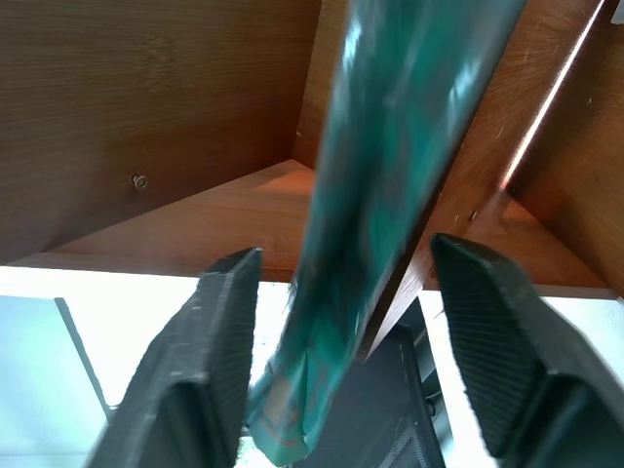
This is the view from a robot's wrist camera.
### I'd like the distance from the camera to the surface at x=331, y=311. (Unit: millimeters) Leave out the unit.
104

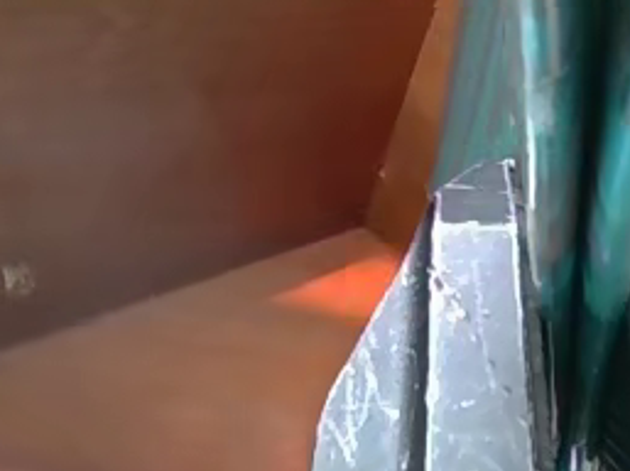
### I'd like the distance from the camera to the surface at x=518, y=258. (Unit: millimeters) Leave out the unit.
74

